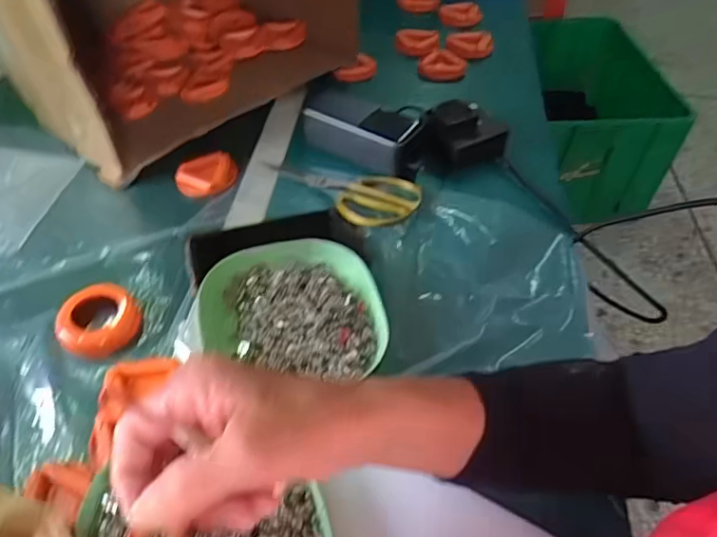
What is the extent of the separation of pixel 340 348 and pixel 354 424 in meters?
0.181

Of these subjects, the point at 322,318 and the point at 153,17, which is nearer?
the point at 322,318

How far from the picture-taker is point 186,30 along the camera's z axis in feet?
2.602

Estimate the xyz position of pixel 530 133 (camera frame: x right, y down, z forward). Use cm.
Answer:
(43.0, -34.2, 141.1)

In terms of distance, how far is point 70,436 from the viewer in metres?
0.402

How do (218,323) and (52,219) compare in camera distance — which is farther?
(52,219)

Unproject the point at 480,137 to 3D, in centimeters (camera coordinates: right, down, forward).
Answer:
(13.4, -14.7, 61.9)

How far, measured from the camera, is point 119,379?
413 millimetres

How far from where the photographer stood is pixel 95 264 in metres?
0.511

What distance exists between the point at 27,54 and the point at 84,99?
9.6 centimetres

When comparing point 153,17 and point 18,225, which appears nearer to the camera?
point 18,225

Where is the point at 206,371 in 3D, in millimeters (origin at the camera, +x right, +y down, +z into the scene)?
(-67, 45, 239)

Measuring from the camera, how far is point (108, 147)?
56.9 centimetres

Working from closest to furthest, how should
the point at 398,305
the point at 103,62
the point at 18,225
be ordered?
the point at 398,305 < the point at 18,225 < the point at 103,62

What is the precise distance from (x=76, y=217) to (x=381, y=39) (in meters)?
0.561

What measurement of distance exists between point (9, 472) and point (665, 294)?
5.420 ft

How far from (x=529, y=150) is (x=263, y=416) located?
1.360 meters

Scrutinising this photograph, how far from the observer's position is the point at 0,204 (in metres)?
0.571

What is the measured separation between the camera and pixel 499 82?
4.058ft

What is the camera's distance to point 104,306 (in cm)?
48.0

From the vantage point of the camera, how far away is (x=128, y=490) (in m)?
0.226

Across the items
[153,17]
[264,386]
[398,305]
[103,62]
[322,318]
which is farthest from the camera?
[153,17]

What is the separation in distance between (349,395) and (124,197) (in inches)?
17.17
